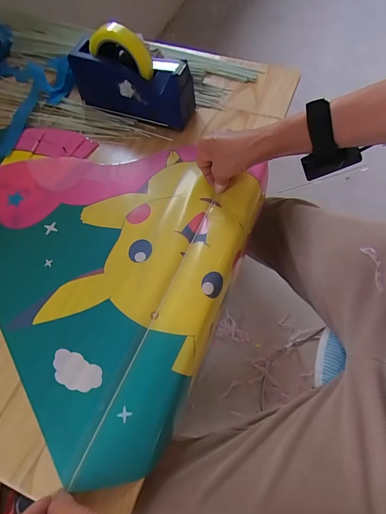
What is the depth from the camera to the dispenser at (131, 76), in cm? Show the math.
Edge pixels: (67, 56), (194, 94)
True size across the line of sight ≈ 21.9 cm
Size in the image = √((194 − 67)² + (94 − 56)²) = 133 px
Focal length ≈ 320 px
Distance = focal length × true size / size in the image = 320 × 21.9 / 133 = 52.7 cm
